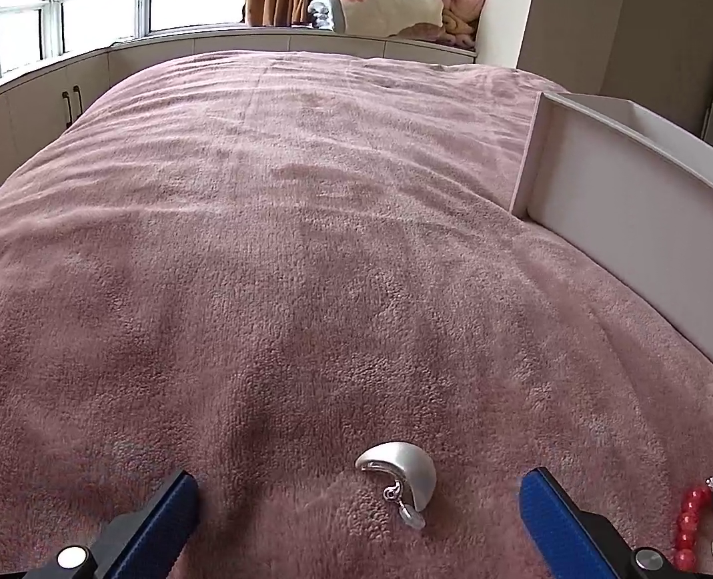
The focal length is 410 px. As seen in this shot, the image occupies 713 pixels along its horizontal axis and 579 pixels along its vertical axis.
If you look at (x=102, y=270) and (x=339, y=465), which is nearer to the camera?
(x=339, y=465)

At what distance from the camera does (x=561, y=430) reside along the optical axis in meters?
0.133

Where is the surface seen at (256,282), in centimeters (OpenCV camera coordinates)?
(-4.1, -0.4, 16.7)

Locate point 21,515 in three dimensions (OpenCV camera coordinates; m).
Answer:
(-0.103, 0.062, 0.078)

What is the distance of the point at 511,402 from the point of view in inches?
5.54

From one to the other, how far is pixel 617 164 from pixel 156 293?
0.839 feet

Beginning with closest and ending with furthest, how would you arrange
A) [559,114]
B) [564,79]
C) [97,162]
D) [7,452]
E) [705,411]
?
[7,452]
[705,411]
[559,114]
[97,162]
[564,79]

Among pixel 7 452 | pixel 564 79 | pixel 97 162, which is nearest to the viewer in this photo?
pixel 7 452

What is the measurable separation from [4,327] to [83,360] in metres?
0.051

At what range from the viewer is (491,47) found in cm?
130.9

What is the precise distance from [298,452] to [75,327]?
103mm

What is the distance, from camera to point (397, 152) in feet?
1.003

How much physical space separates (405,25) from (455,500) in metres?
1.621

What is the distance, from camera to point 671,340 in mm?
188

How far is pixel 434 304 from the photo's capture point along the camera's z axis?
174 millimetres

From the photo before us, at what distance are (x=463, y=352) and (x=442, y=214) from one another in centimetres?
11.1

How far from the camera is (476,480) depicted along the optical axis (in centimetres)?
11.6

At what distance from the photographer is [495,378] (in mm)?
148

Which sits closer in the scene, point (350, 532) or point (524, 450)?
point (350, 532)

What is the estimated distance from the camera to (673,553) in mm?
95

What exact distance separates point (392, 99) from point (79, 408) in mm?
449

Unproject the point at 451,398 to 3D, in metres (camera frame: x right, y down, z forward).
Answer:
(0.034, 0.038, 0.139)
